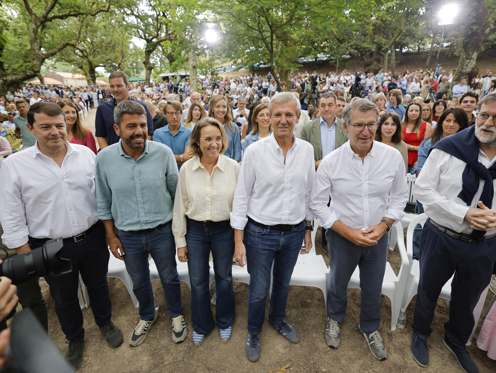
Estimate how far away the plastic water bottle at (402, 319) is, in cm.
288.7
